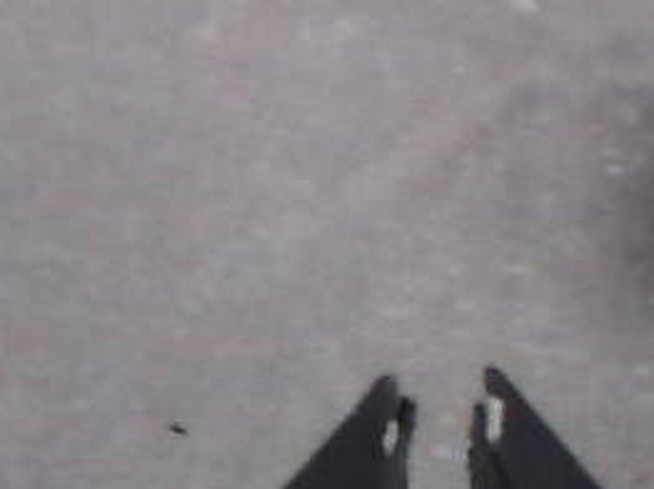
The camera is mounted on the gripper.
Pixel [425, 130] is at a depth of 37.7 centimeters.
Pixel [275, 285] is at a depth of 30.4 centimeters.
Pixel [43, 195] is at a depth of 31.5 centimeters.
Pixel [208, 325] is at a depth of 28.9 centimeters.
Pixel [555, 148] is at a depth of 38.5 centimeters.
